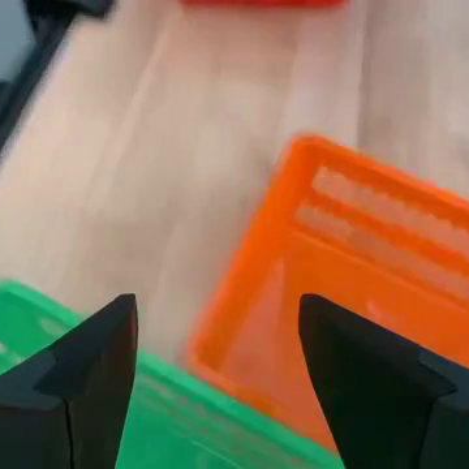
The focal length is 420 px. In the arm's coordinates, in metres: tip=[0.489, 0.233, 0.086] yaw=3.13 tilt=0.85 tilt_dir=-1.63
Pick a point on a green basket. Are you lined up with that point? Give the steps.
Green basket: at (192, 429)
Going straight down, the gripper lands at: (201, 375)
Offset right in the image ≈ -0.005 m
Offset up in the image ≈ -0.022 m
Image right, in the arm's axes = (cos(yaw), sin(yaw)) = (cos(3.13), sin(3.13)) = (-1.000, 0.012)
Image up, in the arm's axes = (-sin(yaw), cos(yaw)) = (-0.012, -1.000)
Move = offset right · image right + offset up · image up = -0.005 · (-1.000, 0.012) + (-0.022) · (-0.012, -1.000) = (0.005, 0.022) m
Target = tip + move = (0.489, 0.233) + (0.005, 0.022) = (0.494, 0.255) m
Length of the move = √(0.005² + 0.022²) = 0.023 m
Lined up (within 0.02 m)? 0.023 ≥ 0.02, so no
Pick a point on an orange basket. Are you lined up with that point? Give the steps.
Orange basket: at (362, 239)
Going straight down, the gripper lands at: (201, 375)
Offset right in the image ≈ 0.085 m
Offset up in the image ≈ 0.069 m
Image right, in the arm's axes = (cos(yaw), sin(yaw)) = (cos(3.13), sin(3.13)) = (-1.000, 0.012)
Image up, in the arm's axes = (-sin(yaw), cos(yaw)) = (-0.012, -1.000)
Move = offset right · image right + offset up · image up = 0.085 · (-1.000, 0.012) + 0.069 · (-0.012, -1.000) = (-0.086, -0.068) m
Target = tip + move = (0.489, 0.233) + (-0.086, -0.068) = (0.403, 0.165) m
Length of the move = √((-0.086)² + (-0.068)²) = 0.110 m
Lined up (within 0.02 m)? 0.110 ≥ 0.02, so no
